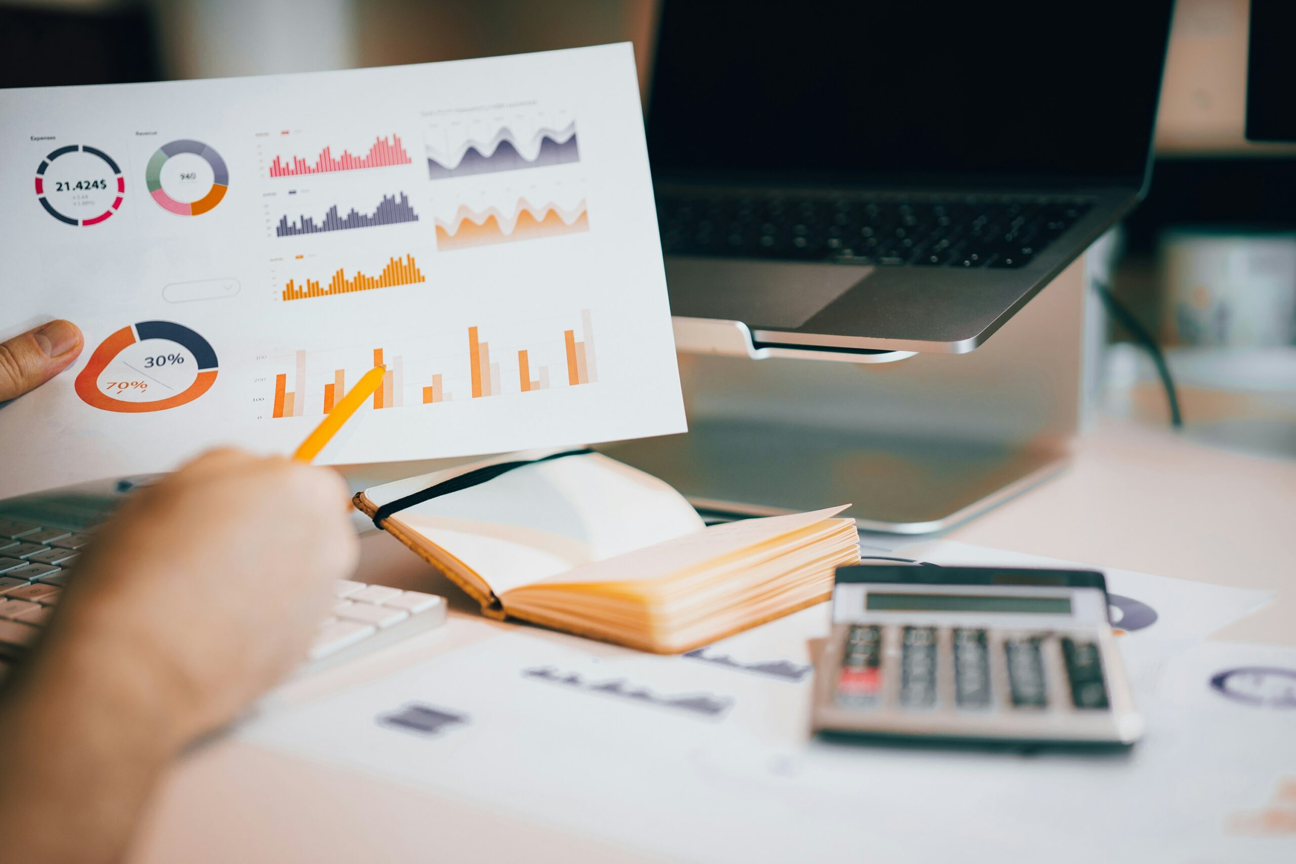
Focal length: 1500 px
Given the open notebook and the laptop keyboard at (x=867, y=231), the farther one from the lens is the laptop keyboard.
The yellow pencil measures 0.007 m across.
